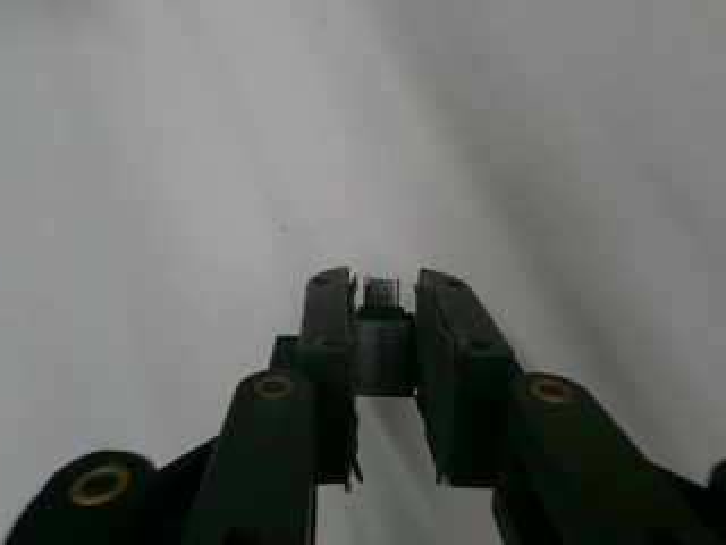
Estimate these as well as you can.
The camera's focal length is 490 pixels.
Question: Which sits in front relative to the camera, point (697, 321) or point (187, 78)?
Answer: point (697, 321)

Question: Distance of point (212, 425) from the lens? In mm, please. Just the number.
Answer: 126

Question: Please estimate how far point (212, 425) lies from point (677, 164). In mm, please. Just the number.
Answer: 150

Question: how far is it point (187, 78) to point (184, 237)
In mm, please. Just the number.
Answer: 55

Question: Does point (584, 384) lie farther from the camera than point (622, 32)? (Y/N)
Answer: N

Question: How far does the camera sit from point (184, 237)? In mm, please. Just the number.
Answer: 140

